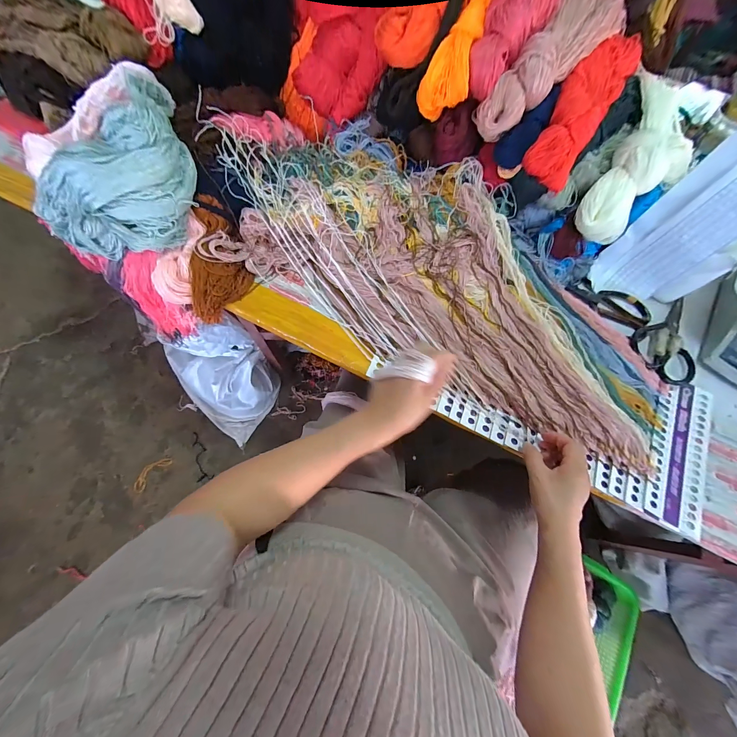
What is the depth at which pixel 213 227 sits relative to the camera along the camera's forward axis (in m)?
0.523

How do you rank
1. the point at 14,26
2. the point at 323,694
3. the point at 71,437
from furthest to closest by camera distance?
the point at 71,437, the point at 14,26, the point at 323,694

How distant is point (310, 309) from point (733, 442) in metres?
0.707

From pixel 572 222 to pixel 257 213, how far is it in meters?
0.525

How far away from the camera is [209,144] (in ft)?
1.613

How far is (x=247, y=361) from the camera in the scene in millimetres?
917

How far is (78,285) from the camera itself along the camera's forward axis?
1165 mm

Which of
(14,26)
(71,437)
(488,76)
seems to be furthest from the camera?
(71,437)

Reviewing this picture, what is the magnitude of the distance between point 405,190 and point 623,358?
45.3cm

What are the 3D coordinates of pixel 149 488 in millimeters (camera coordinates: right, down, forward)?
(-682, 373, 983)

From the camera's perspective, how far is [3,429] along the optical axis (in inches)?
41.06

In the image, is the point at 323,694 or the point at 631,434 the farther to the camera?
the point at 631,434

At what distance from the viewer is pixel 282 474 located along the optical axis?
37.1 cm

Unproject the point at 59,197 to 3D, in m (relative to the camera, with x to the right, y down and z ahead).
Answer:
(-0.443, -0.246, 0.453)

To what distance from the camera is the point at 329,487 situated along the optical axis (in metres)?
0.477

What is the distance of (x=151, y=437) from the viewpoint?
3.462 feet

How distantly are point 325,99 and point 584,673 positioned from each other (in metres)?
0.859

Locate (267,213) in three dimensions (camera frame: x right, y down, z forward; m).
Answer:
(-0.170, -0.260, 0.529)

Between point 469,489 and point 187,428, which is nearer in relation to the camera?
point 469,489

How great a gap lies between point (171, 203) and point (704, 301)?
961mm

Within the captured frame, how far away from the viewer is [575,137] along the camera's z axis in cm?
45.1

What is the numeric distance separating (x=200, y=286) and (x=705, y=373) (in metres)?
0.847
